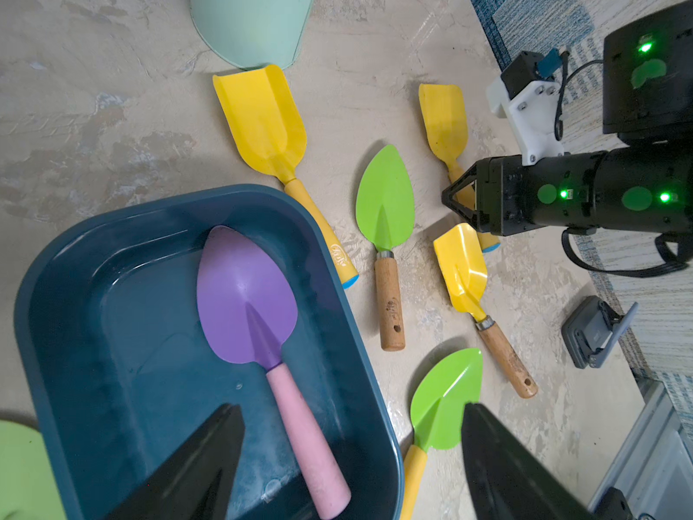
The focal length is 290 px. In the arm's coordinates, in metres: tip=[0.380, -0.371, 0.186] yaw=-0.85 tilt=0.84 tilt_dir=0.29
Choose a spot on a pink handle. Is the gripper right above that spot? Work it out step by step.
Pink handle: at (307, 440)
Where the gripper would land: (274, 374)
Gap right in the image ≈ 0.025 m
Gap up in the image ≈ -0.042 m
Image right, in the arm's axes = (cos(yaw), sin(yaw)) = (cos(-0.85), sin(-0.85)) = (0.660, -0.751)
Image up, in the arm's axes = (-sin(yaw), cos(yaw)) = (0.751, 0.660)
Move = gap right · image right + gap up · image up = 0.025 · (0.660, -0.751) + (-0.042) · (0.751, 0.660) = (-0.015, -0.046) m
New position = tip + move = (0.380, -0.371) + (-0.015, -0.046) = (0.365, -0.417) m
Distance to move = √((-0.015)² + (-0.046)²) = 0.048 m
Lined up (within 0.02 m)? 0.048 ≥ 0.02, so no
